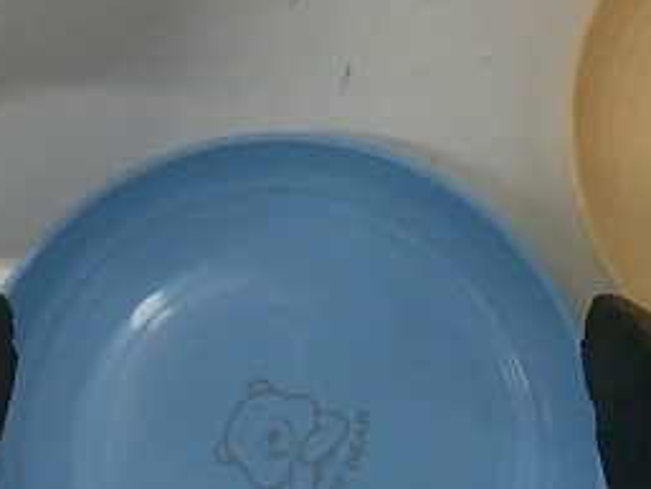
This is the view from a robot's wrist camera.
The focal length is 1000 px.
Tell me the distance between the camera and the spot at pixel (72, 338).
12.9 inches
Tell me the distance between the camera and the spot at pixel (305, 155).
12.9 inches
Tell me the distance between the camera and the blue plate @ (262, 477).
12.9 inches
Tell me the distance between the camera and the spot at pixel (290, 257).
13.2 inches
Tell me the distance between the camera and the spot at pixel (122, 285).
13.0 inches
